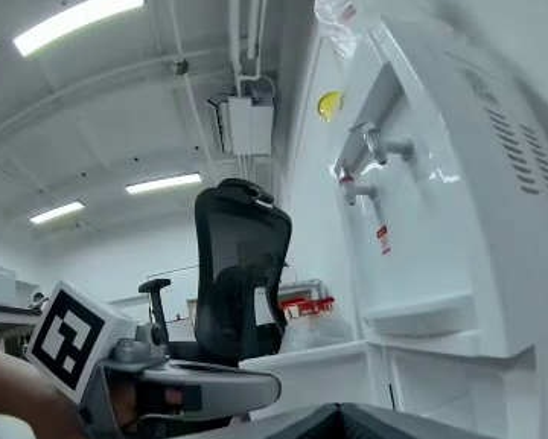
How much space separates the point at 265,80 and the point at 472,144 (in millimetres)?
2949

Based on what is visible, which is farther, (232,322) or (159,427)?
(232,322)

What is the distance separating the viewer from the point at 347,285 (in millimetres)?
1222

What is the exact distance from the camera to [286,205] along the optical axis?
352.3cm

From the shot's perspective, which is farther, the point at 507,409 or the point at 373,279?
the point at 373,279

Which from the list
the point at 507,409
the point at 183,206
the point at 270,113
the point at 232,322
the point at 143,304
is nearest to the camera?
the point at 507,409

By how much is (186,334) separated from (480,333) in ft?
14.03

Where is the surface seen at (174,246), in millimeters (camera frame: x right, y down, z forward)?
(-1878, 430, 4433)

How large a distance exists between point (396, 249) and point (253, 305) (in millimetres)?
704

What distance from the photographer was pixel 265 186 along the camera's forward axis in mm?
4686

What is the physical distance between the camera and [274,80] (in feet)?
9.00

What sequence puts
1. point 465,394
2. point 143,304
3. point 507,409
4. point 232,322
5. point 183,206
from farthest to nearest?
point 183,206 → point 143,304 → point 232,322 → point 465,394 → point 507,409

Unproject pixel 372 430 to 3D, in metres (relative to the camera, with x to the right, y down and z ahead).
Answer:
(0.032, 0.077, 0.056)

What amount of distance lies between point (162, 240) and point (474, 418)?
16.247 ft

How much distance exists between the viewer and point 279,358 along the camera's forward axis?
416 millimetres

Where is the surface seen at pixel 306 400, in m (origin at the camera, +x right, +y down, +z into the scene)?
(0.046, 0.357, 0.371)

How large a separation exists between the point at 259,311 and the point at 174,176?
128.50 inches

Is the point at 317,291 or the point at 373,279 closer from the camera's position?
the point at 373,279

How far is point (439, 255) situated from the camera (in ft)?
0.68

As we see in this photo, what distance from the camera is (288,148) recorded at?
3.04 metres

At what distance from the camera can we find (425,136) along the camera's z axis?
0.20 metres

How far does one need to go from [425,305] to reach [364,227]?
24.1 cm

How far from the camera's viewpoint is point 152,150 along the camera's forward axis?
12.230 feet
